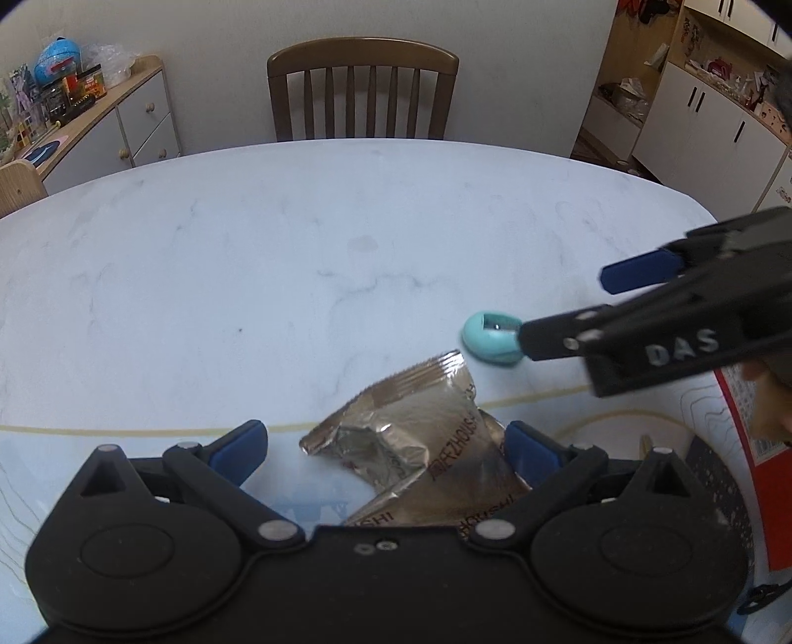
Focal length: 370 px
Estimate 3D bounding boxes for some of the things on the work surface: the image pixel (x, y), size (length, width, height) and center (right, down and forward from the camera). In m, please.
- turquoise pencil sharpener: [492, 337]; [0.033, 0.024, 0.020]; [0.054, 0.011, 0.207] m

